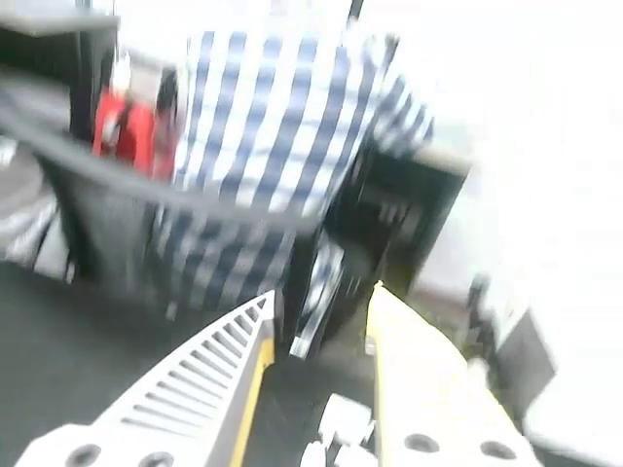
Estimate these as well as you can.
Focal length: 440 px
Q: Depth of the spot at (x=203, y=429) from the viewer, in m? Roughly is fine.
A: 0.08 m
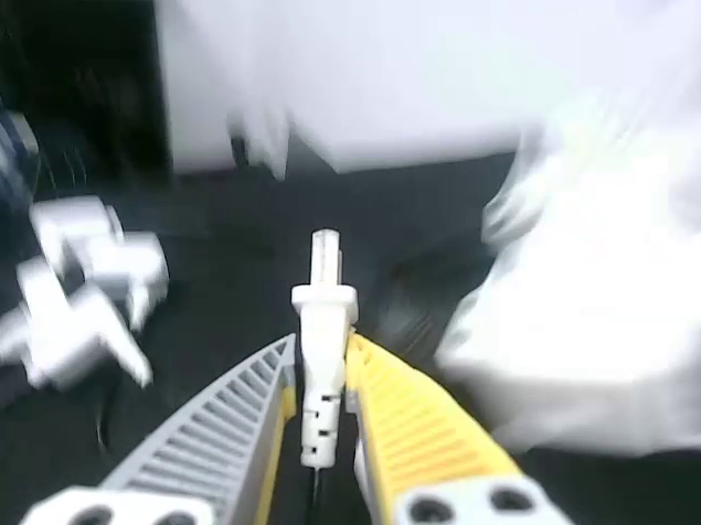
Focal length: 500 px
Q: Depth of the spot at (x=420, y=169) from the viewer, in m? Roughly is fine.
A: 0.61 m
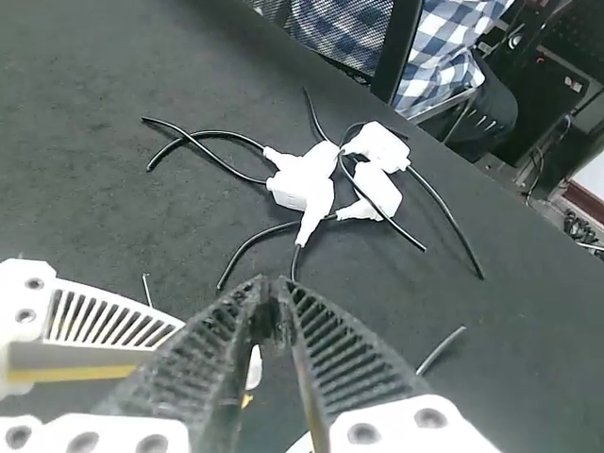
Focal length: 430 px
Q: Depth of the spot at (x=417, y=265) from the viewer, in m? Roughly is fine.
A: 0.37 m
